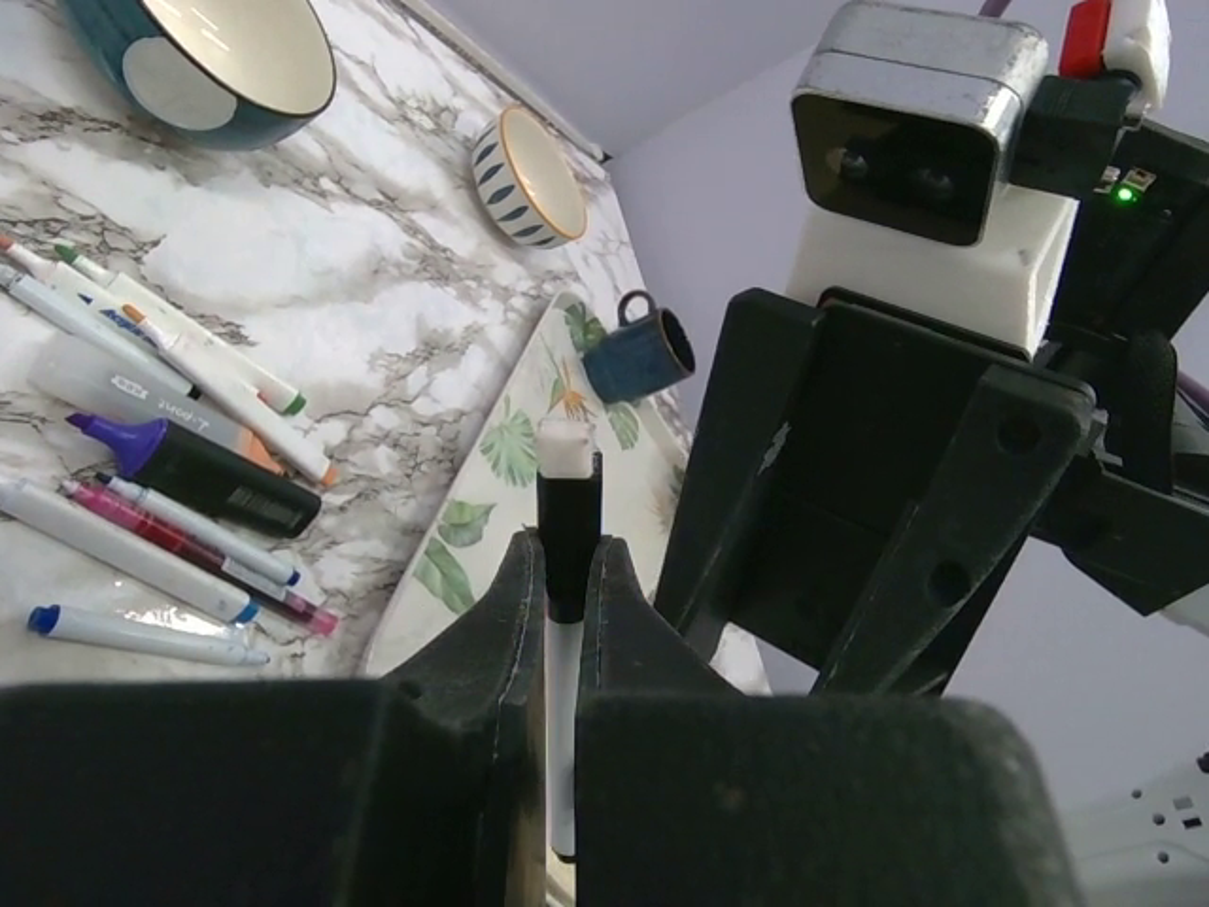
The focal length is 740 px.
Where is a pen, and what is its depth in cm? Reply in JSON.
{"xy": [57, 622], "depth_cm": 23.5}
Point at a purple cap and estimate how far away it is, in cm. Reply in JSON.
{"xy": [133, 443], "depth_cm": 26.6}
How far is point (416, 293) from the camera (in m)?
0.48
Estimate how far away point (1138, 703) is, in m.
0.66
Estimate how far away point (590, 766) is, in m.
0.03
